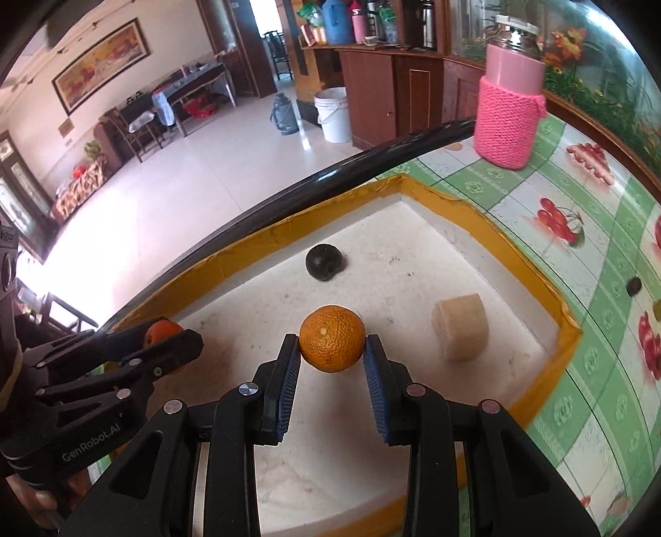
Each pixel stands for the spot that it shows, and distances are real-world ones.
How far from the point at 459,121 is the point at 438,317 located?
0.325 metres

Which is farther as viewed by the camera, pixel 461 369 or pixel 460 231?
pixel 460 231

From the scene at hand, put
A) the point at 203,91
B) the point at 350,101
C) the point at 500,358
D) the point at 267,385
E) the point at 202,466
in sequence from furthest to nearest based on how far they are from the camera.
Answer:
1. the point at 203,91
2. the point at 350,101
3. the point at 500,358
4. the point at 202,466
5. the point at 267,385

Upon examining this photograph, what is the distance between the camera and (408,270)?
6.93 inches

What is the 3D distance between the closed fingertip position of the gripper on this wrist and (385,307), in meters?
0.053

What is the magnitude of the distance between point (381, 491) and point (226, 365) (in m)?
0.130

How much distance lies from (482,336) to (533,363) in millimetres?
60

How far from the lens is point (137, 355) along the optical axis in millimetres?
97

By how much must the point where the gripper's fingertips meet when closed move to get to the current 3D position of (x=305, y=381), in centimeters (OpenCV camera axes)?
(-1.6, 2.9, 1.8)

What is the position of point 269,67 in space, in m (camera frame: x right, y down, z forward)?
(-0.805, -2.834, 2.539)

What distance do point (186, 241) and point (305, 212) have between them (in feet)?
4.805

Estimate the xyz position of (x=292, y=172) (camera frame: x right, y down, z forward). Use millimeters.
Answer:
(-230, -659, 1527)

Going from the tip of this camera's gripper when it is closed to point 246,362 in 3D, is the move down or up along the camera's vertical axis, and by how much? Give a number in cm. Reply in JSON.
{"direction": "down", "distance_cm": 2.2}

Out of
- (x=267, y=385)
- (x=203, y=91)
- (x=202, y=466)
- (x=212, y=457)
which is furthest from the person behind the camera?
(x=203, y=91)

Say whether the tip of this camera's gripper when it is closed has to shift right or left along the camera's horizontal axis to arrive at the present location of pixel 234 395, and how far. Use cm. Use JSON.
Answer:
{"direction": "left", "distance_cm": 3.1}

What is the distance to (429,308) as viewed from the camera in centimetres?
15.8

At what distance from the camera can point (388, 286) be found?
172mm

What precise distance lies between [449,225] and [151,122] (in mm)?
3854

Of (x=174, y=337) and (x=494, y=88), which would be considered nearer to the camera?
(x=174, y=337)

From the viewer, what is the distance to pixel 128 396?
6.8cm

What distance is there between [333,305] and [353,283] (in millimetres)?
62

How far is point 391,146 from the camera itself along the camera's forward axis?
0.843ft

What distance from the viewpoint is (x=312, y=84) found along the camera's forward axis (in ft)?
5.107

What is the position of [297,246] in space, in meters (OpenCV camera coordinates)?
(-0.024, -0.023, 0.195)

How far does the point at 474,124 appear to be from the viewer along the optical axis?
0.910ft

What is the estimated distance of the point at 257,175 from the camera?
5.201 ft

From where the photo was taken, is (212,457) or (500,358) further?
(500,358)
